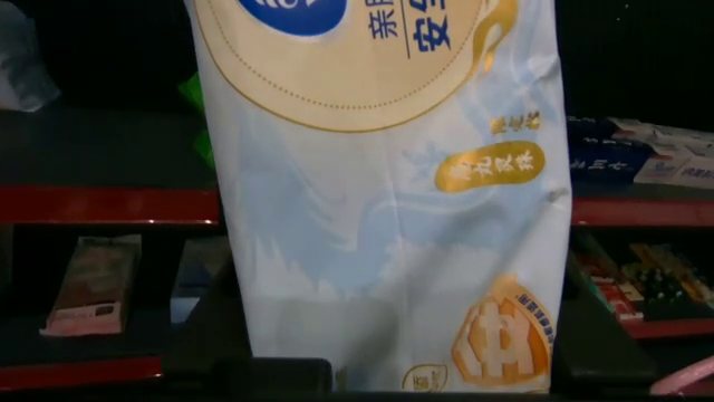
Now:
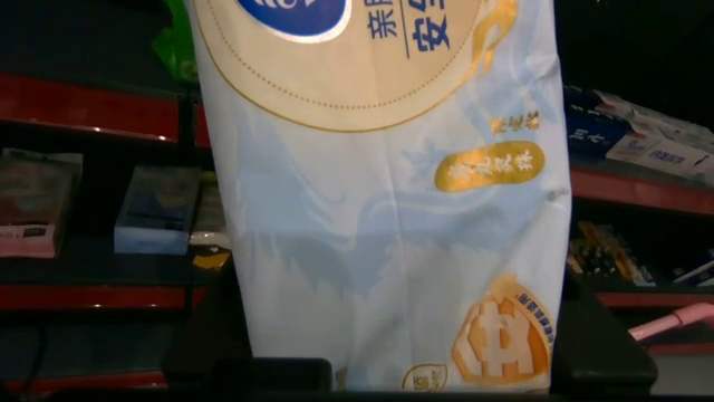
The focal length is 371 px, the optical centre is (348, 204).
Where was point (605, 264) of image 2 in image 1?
[669, 287]
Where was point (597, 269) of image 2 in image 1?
[660, 294]
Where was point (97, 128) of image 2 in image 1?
[152, 221]
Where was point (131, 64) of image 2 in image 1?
[176, 162]
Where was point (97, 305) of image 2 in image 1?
[158, 374]
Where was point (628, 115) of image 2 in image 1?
[650, 138]
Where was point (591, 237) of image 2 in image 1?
[648, 259]
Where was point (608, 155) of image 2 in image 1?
[636, 180]
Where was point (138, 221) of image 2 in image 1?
[191, 291]
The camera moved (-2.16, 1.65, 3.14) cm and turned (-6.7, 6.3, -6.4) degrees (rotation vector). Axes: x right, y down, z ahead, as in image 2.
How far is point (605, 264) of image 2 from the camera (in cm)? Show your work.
Same point in image 1: (669, 287)
Lens distortion: small
Corrected for the turn = (669, 287) rotated by (6.7, -6.3, 6.4) degrees = (590, 267)
Disparity in x = 590 - 605 = -15 px
Pixels from centre = 590 - 348 = 242 px
Depth = (focal length · move right - pixels from centre · move ahead) / disparity = (371 · (-2.16) - 242 · 3.14) / (-15) = (-801.36 - 759.88) / (-15) = -1561.24 / (-15) = 104.1 cm
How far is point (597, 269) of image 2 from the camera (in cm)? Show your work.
Same point in image 1: (660, 294)
Lens distortion: small
Corrected for the turn = (660, 294) rotated by (6.7, -6.3, 6.4) degrees = (582, 272)
Disparity in x = 582 - 597 = -15 px
Pixels from centre = 582 - 348 = 234 px
Depth = (focal length · move right - pixels from centre · move ahead) / disparity = (371 · (-2.16) - 234 · 3.14) / (-15) = (-801.36 - 734.76) / (-15) = -1536.12 / (-15) = 102.4 cm
